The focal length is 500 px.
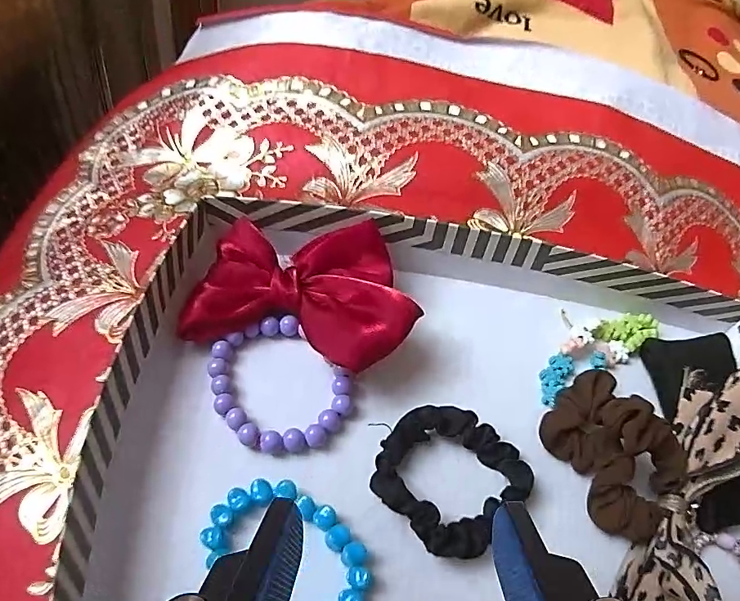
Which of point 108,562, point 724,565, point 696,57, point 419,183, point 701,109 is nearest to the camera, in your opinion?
point 108,562

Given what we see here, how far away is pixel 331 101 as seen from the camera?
335 mm

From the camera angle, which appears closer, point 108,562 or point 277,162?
point 108,562

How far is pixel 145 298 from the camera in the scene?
0.654ft

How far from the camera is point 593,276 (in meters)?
0.26

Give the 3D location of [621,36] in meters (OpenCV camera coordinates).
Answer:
(0.217, -0.250, 0.371)

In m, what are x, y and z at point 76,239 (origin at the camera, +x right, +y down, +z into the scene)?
(-0.178, -0.044, 0.272)

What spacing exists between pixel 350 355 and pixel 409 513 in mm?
67

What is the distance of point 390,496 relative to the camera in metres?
0.18

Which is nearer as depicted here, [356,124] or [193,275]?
[193,275]

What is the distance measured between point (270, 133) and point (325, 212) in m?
0.11

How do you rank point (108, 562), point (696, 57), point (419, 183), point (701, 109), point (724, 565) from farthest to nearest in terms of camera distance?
1. point (696, 57)
2. point (701, 109)
3. point (419, 183)
4. point (724, 565)
5. point (108, 562)

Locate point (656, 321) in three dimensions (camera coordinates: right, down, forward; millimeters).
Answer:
(164, 6, 258)

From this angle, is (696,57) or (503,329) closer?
(503,329)

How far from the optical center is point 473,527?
0.17 metres

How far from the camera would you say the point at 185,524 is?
0.569 feet

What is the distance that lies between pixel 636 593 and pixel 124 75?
2.298 ft

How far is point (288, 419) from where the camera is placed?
20.8 centimetres

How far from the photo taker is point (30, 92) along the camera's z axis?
0.39 m

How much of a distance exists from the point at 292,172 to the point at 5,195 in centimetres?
31.0

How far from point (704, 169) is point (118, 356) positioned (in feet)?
1.38

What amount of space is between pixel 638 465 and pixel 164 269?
0.762 feet

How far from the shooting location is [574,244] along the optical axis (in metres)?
0.31
